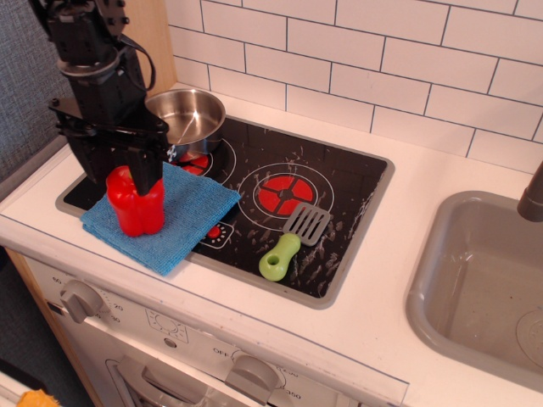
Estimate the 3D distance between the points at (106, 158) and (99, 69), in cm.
10.7
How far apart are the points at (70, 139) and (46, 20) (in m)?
0.093
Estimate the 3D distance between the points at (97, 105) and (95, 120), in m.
0.016
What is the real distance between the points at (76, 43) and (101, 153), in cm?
11.0
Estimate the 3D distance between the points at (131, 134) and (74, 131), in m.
0.043
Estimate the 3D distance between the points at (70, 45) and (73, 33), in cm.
0.9
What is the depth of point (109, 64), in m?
0.338
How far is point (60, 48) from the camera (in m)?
0.331
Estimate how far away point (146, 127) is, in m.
0.362
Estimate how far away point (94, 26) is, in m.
0.323
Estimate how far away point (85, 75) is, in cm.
33.4
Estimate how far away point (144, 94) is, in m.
0.392
